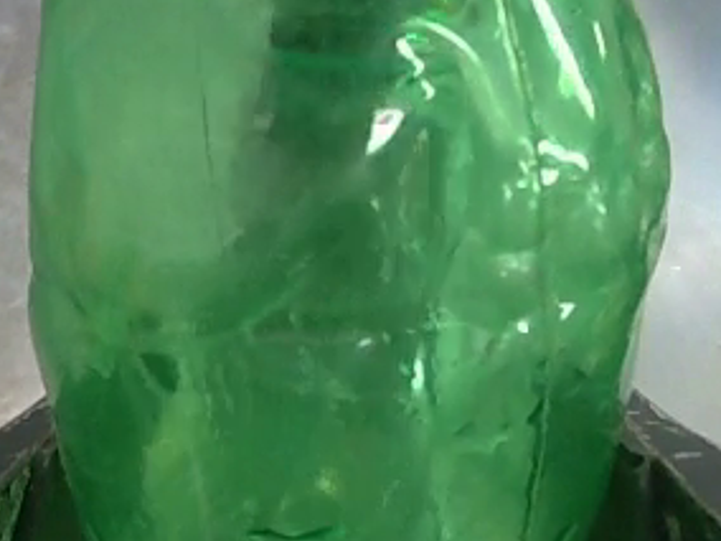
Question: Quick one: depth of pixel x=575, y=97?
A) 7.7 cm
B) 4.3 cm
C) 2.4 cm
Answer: A

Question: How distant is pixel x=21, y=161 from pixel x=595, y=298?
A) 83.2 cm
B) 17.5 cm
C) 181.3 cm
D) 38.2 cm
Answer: D

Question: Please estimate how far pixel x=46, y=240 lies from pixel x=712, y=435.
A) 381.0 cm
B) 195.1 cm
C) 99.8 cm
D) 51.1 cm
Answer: D

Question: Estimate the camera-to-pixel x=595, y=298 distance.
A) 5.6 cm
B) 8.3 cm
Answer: B

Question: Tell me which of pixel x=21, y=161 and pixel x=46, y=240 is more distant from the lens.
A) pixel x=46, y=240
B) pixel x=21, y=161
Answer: B

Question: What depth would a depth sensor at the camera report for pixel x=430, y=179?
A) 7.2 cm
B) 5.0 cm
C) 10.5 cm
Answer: A

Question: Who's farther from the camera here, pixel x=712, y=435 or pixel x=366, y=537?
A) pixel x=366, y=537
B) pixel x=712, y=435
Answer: B

